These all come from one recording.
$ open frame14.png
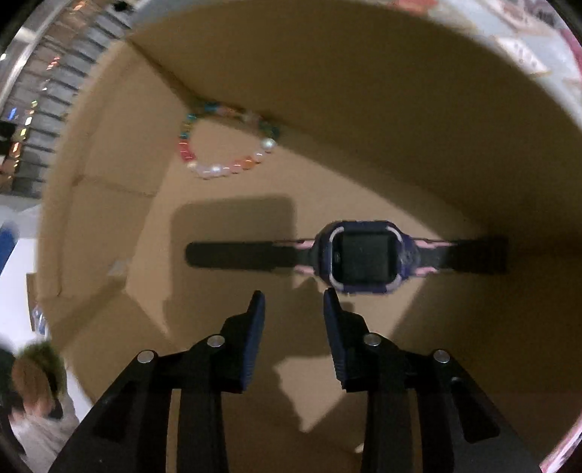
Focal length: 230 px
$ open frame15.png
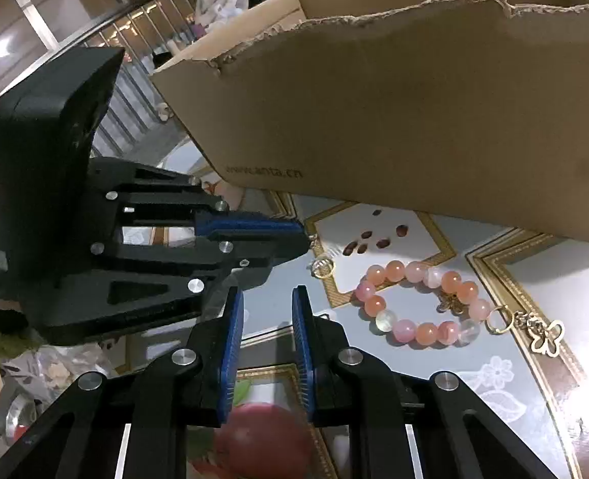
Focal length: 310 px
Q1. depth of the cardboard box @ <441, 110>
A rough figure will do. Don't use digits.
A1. Eleven centimetres

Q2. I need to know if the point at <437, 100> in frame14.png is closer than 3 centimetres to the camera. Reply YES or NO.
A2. NO

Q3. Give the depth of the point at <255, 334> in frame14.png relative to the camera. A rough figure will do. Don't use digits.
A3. Nine centimetres

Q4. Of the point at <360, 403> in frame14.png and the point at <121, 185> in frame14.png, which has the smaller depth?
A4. The point at <360, 403> in frame14.png

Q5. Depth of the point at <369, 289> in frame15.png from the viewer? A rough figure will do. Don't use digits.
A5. Fourteen centimetres

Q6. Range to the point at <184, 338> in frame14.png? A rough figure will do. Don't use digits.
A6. Seventeen centimetres

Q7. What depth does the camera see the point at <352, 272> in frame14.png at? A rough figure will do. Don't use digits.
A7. Twelve centimetres

